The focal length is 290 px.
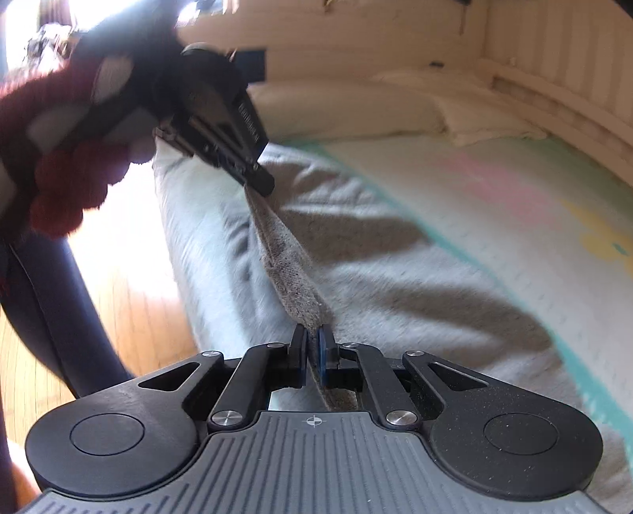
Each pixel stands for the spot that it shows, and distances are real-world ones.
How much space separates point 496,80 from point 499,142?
61.4 cm

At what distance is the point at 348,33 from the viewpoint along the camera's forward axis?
0.643 meters

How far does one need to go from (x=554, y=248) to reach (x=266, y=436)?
0.436 metres

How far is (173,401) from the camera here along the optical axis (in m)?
0.061

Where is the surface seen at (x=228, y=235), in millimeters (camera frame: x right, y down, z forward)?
(-87, -35, 283)

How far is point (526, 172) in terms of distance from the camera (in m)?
0.518

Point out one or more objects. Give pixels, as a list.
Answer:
- wooden floor [131,301]
- pants [292,284]
- dark red sleeve [59,170]

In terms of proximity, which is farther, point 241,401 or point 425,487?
point 241,401

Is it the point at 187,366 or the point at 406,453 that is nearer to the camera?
the point at 406,453

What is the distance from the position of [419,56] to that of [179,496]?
1.161 meters

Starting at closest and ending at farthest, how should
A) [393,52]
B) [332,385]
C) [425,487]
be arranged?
[425,487] → [332,385] → [393,52]

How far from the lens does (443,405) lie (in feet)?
0.202

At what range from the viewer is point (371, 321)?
7.39 inches

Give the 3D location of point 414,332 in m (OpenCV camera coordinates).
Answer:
(0.064, 0.040, 0.182)

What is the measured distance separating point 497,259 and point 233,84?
305 millimetres

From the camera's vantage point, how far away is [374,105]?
0.533 meters

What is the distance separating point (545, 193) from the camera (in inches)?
17.84

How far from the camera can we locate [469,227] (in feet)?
1.074
